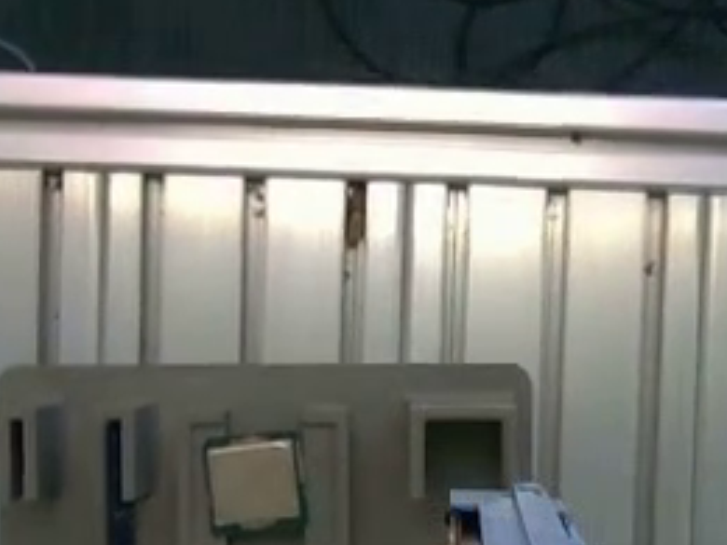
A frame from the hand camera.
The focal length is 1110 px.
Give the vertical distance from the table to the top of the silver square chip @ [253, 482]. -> It reaches 21 mm.
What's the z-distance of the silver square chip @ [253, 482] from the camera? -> I'd estimate 420 mm.
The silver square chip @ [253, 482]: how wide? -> I'd put it at 35 mm.
